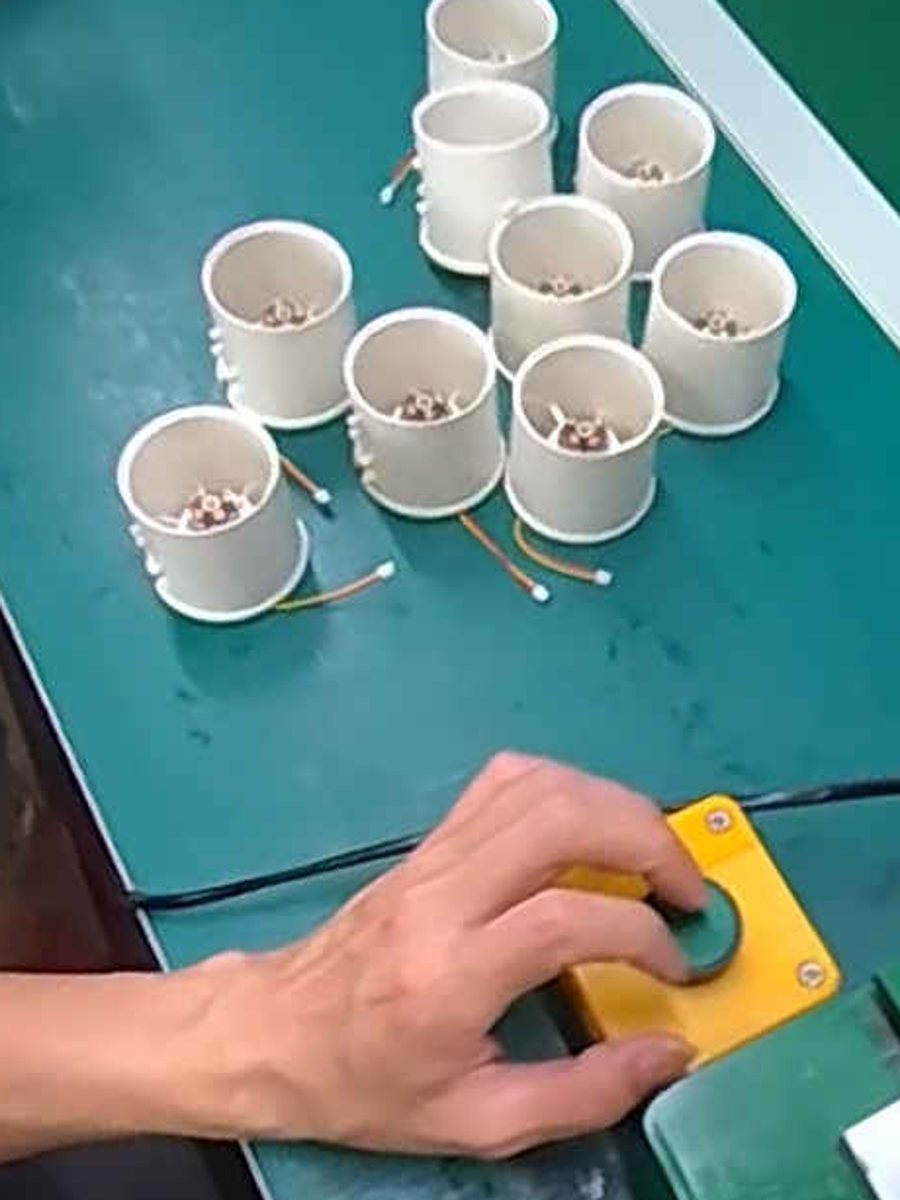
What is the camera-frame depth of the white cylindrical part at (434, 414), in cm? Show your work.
Edges: (423, 306), (423, 521)
Real span parallel to the image plane ≈ 7.8 cm
Apparent span = 521 − 306 = 215 px
Focal length ≈ 1390 px
Distance = focal length × real span / apparent span = 1390 × 7.8 / 215 = 50.4 cm
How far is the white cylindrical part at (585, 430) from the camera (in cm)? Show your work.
Edges: (583, 336), (583, 549)
Real span parallel to the image plane ≈ 7.7 cm
Apparent span = 549 − 336 = 213 px
Distance = focal length × real span / apparent span = 1390 × 7.7 / 213 = 50.2 cm
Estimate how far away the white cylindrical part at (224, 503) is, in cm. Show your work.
Edges: (175, 409), (251, 621)
Real span parallel to the image plane ≈ 7.7 cm
Apparent span = √((251 − 175)² + (621 − 409)²) = 225 px
Distance = focal length × real span / apparent span = 1390 × 7.7 / 225 = 47.6 cm
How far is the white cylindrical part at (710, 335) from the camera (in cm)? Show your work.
Edges: (719, 231), (719, 440)
Real span parallel to the image plane ≈ 7.9 cm
Apparent span = 440 − 231 = 209 px
Distance = focal length × real span / apparent span = 1390 × 7.9 / 209 = 52.5 cm
